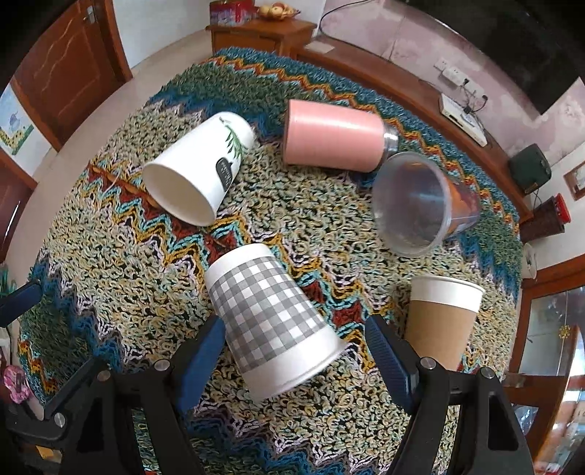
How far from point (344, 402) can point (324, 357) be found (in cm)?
9.9

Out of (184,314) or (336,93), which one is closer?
(184,314)

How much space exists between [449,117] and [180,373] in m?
1.34

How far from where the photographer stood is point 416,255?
169 millimetres

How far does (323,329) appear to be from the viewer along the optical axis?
12.4 centimetres

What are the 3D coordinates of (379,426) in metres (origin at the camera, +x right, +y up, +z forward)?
(0.080, -0.162, 0.161)

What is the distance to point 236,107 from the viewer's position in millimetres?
230

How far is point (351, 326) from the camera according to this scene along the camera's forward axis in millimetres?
183

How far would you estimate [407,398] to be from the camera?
0.06 metres

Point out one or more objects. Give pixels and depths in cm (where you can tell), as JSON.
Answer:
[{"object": "clear plastic cup", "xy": [421, 208]}, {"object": "grey checked paper cup", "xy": [271, 322], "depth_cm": 11.5}, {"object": "white paper cup", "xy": [197, 172], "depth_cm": 13.0}, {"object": "pink tumbler", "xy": [336, 135], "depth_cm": 17.0}, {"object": "brown sleeved cup", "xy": [439, 318], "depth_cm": 14.0}]

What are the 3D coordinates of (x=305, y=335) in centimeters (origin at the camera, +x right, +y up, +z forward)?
(0.5, -4.1, 11.5)

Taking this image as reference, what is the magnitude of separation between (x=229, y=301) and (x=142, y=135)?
0.25m

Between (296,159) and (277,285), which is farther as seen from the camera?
(296,159)

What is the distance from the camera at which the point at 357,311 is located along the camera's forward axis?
18.3 centimetres

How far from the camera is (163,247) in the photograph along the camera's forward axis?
178 mm

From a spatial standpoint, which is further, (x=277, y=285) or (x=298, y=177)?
(x=298, y=177)

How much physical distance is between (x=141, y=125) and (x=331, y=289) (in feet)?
1.01

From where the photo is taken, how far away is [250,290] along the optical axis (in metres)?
0.12
